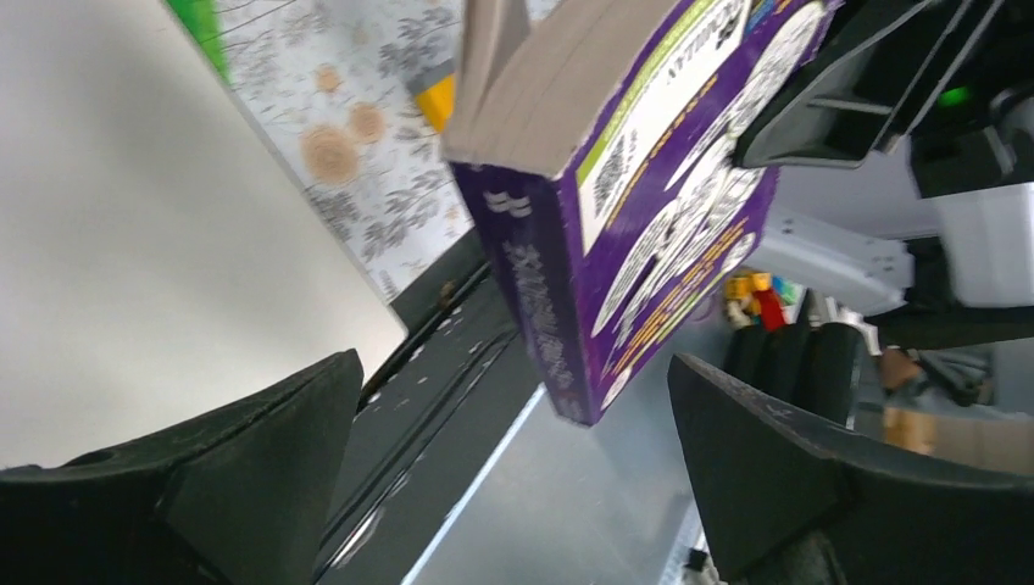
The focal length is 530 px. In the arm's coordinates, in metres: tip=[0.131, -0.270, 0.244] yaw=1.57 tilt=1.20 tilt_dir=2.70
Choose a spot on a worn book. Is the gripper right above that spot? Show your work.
Worn book: pixel (612, 96)
Spot straight below the gripper: (231, 364)
Offset right in the picture ≈ -0.037 m, after correcting for the viewing angle (in raw pixels, the point is right of the landing spot)
Offset up in the picture ≈ 0.045 m
Picture right, in the arm's axes = (cos(yaw), sin(yaw)) = (cos(1.57), sin(1.57)) = (0.001, 1.000)
Picture up, in the arm's axes = (-sin(yaw), cos(yaw)) = (-1.000, 0.001)
Move = offset right × picture right + offset up × picture up = -0.037 × (0.001, 1.000) + 0.045 × (-1.000, 0.001) = (-0.045, -0.037) m
Goal = tip + move = (0.131, -0.270) + (-0.045, -0.037) = (0.086, -0.307) m
Length of the move = √((-0.045)² + (-0.037)²) = 0.058 m
Lined up (within 0.02 m)? 0.058 ≥ 0.02, so no
